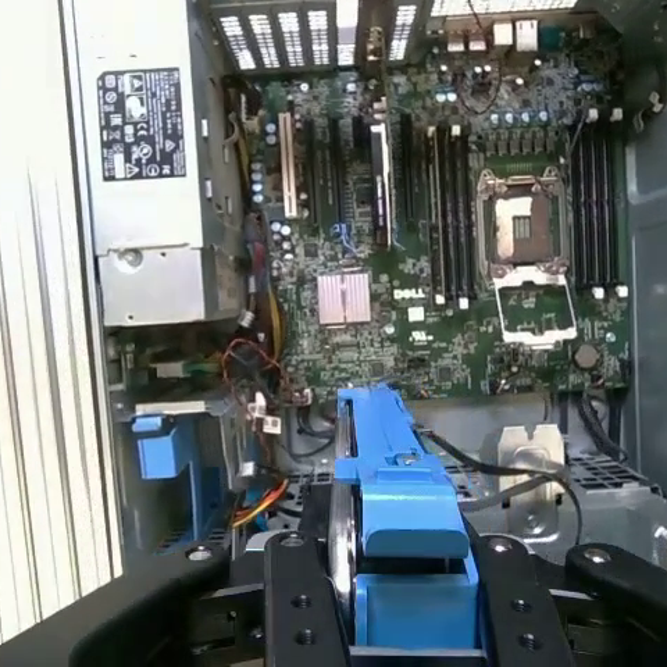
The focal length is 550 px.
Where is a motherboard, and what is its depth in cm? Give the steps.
Location: (441, 195)
Endpoints: (429, 53), (452, 396)
Apparent span = sqrt((452 - 429)^2 + (396 - 53)^2) = 344 px
Real span ≈ 29.5 cm
Depth = focal length * real span / apparent span = 550 * 29.5 / 344 = 47.2 cm
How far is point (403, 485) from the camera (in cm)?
10.4
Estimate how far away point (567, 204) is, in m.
0.466
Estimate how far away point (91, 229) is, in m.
0.324
